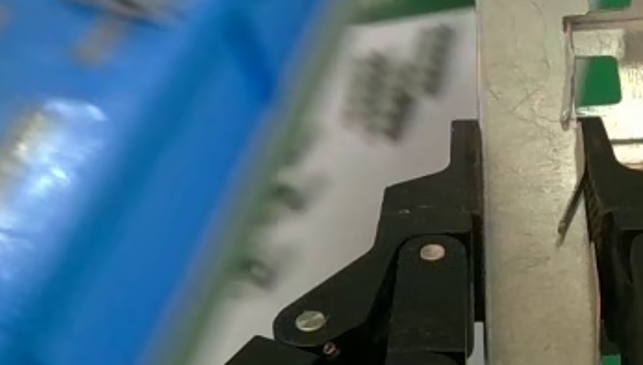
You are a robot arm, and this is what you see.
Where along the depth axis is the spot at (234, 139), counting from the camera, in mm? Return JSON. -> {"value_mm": 293}
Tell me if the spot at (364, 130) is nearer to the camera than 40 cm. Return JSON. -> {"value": false}
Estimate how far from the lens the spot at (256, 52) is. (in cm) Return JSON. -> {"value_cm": 29.9}
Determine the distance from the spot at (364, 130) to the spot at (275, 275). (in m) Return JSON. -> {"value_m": 0.188}
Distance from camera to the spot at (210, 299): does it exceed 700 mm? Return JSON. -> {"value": false}
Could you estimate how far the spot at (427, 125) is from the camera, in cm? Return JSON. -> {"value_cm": 84.0}
